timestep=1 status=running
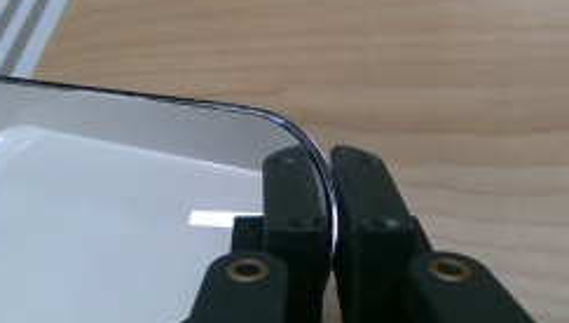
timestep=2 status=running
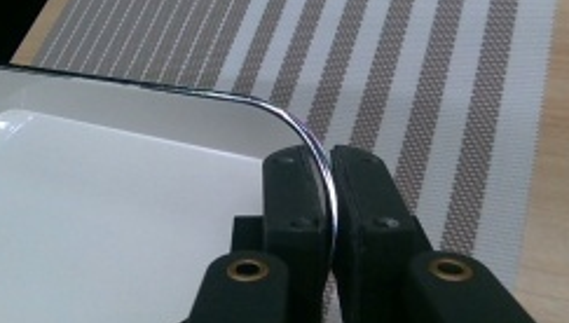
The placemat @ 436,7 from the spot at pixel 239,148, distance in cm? Approximately 14.7 cm.
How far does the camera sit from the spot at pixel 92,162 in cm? The spot at pixel 92,162 sits about 15.4 cm away.
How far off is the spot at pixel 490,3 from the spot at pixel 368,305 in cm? I get 18.9 cm.
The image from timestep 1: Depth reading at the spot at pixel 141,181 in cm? I'd say 16.3 cm.
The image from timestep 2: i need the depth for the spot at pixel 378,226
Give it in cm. Roughly 7.7 cm from the viewpoint.
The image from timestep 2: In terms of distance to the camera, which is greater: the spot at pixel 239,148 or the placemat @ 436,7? Looks like the placemat @ 436,7.
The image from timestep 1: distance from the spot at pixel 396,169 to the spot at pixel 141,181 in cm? That's roughly 8.4 cm.
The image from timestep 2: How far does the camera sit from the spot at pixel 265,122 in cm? Maybe 10.8 cm.
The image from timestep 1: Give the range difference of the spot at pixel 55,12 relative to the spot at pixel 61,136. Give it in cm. Depth difference is 10.5 cm.
